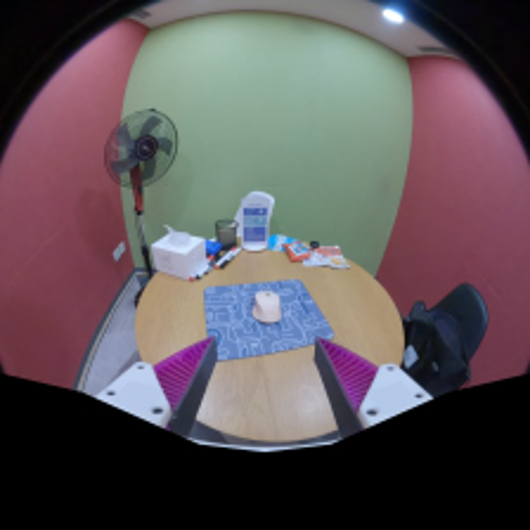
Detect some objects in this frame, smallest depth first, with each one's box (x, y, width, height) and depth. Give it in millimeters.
- blue patterned placemat: [203, 279, 131, 81]; 489 mm
- white tissue box: [151, 234, 55, 45]; 583 mm
- black pedestal fan: [104, 109, 73, 170]; 759 mm
- orange snack packet: [282, 241, 30, 22]; 780 mm

